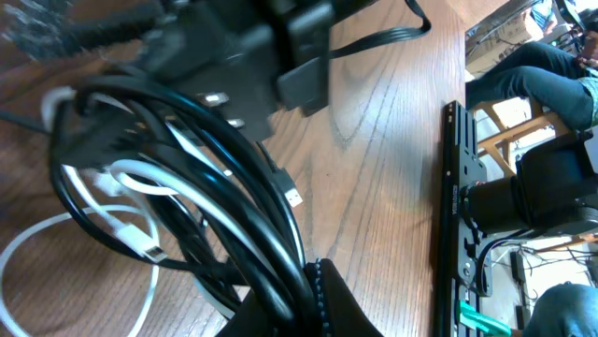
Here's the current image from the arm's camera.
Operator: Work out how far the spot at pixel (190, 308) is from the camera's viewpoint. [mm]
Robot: About 199 mm.
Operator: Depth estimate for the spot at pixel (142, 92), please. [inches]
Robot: About 3.2 in.
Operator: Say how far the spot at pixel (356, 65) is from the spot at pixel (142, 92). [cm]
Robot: About 36.9 cm.
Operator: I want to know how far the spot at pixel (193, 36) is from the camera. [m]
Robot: About 0.077 m.
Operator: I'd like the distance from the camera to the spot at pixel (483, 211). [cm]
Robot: About 36.0 cm.
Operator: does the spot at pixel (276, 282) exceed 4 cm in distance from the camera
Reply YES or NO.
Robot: YES.
